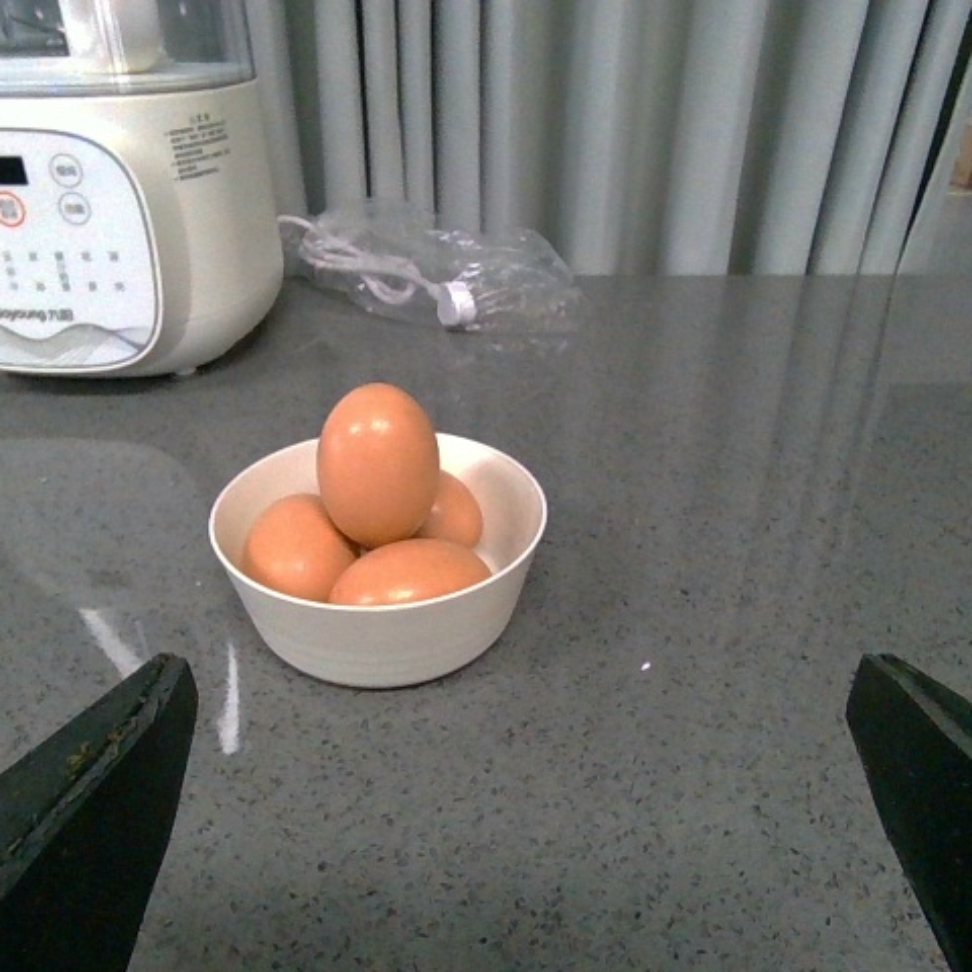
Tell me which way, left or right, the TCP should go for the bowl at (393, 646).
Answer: Left.
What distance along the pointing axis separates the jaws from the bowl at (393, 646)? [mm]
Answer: 120 mm.
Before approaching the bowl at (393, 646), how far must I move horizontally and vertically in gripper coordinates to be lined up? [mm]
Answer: 23 mm left, 98 mm down.
